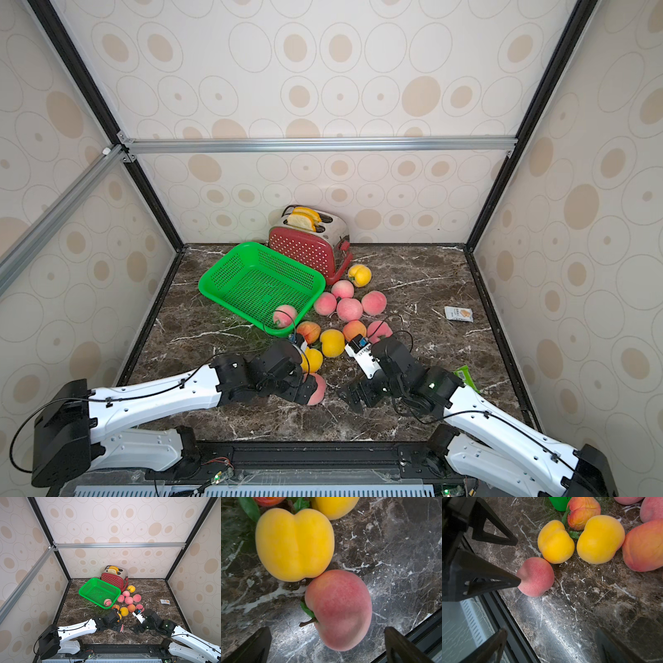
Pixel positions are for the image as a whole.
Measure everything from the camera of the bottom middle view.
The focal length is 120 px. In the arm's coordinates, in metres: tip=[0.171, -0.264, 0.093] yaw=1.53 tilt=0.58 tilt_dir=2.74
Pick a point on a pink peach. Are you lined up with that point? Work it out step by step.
Pink peach: pixel (338, 610)
Spot straight below the gripper: (322, 624)
Offset right in the picture ≈ 0.014 m
Offset up in the picture ≈ 0.013 m
Picture right, in the arm's axes = (cos(yaw), sin(yaw)) = (cos(1.53), sin(1.53)) = (0.041, 0.999)
Picture up, in the arm's axes = (-sin(yaw), cos(yaw)) = (-0.999, 0.041)
Move = offset right × picture right + offset up × picture up = 0.014 × (0.041, 0.999) + 0.013 × (-0.999, 0.041) = (-0.012, 0.015) m
New position = tip + move = (0.171, -0.264) + (-0.012, 0.015) = (0.159, -0.249) m
Distance to move = √((-0.012)² + 0.015²) = 0.019 m
Lined up (within 0.02 m)? 0.019 < 0.02, so yes
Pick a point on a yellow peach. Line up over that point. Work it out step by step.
Yellow peach: pixel (294, 544)
Spot straight below the gripper: (322, 624)
Offset right in the picture ≈ -0.027 m
Offset up in the picture ≈ 0.068 m
Picture right, in the arm's axes = (cos(yaw), sin(yaw)) = (cos(1.53), sin(1.53)) = (0.041, 0.999)
Picture up, in the arm's axes = (-sin(yaw), cos(yaw)) = (-0.999, 0.041)
Move = offset right × picture right + offset up × picture up = -0.027 × (0.041, 0.999) + 0.068 × (-0.999, 0.041) = (-0.069, -0.024) m
New position = tip + move = (0.171, -0.264) + (-0.069, -0.024) = (0.102, -0.288) m
Distance to move = √((-0.069)² + (-0.024)²) = 0.073 m
Lined up before moving (within 0.02 m)? 0.073 ≥ 0.02, so no
